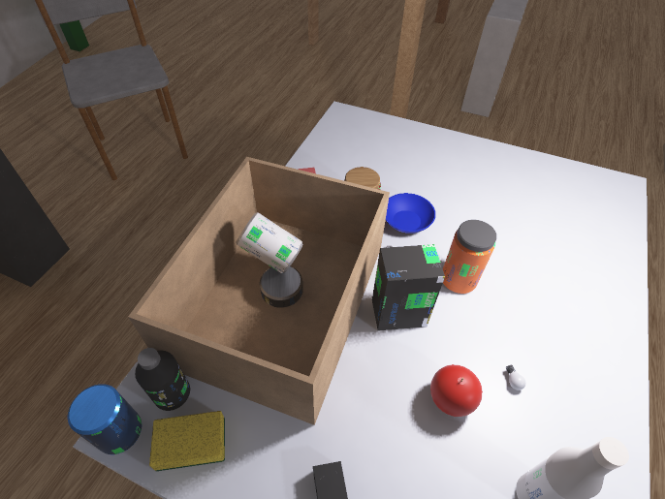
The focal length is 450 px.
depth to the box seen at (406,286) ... 29.3 in
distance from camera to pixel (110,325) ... 69.9 in
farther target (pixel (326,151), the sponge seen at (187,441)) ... pixel (326,151)
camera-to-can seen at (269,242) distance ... 32.6 in
